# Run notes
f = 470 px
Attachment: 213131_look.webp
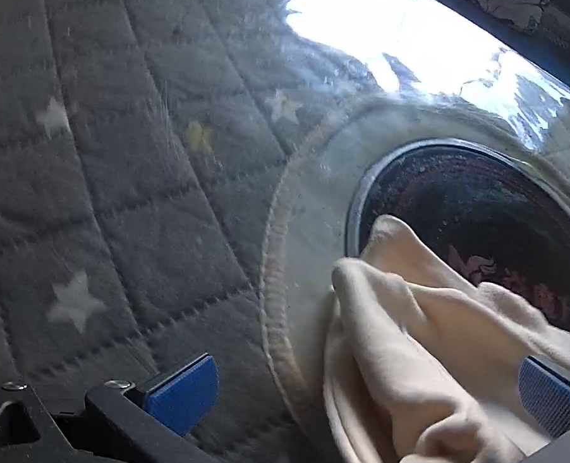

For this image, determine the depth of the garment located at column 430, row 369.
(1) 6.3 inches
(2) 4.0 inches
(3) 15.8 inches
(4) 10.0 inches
(1) 6.3 inches
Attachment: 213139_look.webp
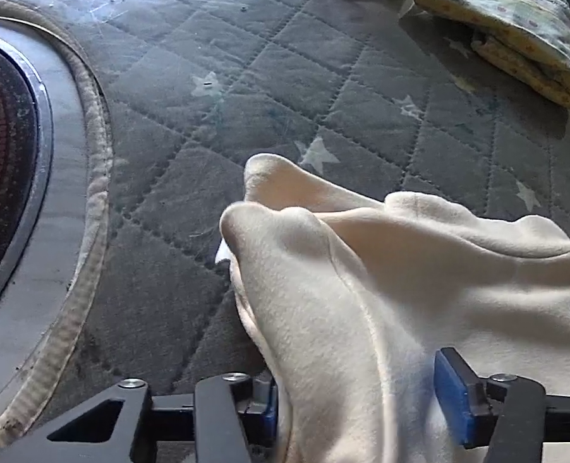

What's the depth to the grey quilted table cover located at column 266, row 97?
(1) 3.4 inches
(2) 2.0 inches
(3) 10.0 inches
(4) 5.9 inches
(3) 10.0 inches
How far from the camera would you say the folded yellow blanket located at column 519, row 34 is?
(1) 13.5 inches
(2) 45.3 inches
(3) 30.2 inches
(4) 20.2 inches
(1) 13.5 inches
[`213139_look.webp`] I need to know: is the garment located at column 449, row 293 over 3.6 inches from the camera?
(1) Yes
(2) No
(1) Yes
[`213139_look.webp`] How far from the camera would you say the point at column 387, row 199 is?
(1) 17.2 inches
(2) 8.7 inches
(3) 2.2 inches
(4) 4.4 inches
(2) 8.7 inches
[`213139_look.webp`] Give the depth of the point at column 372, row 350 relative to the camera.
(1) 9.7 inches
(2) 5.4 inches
(2) 5.4 inches
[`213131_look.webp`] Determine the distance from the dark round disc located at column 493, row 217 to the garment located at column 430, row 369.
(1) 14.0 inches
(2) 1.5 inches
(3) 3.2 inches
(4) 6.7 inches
(4) 6.7 inches
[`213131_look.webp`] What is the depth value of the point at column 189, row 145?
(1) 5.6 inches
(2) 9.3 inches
(2) 9.3 inches
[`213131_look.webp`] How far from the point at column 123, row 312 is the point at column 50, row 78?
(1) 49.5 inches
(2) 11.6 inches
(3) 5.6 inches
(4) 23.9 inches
(3) 5.6 inches
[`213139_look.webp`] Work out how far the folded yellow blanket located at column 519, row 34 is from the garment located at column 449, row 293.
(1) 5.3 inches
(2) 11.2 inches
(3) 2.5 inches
(2) 11.2 inches
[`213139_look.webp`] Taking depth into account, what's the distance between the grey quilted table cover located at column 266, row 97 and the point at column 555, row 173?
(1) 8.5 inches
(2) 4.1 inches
(1) 8.5 inches
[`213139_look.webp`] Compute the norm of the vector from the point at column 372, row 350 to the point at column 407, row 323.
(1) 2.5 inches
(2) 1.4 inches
(2) 1.4 inches
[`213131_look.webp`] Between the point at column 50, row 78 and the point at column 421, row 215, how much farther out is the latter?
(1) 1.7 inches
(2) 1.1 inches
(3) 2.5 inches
(1) 1.7 inches
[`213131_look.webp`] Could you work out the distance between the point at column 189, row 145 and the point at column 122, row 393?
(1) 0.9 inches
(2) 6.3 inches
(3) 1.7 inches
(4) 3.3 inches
(2) 6.3 inches
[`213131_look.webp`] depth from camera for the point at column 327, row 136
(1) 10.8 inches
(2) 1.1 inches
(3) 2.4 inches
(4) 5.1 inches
(1) 10.8 inches
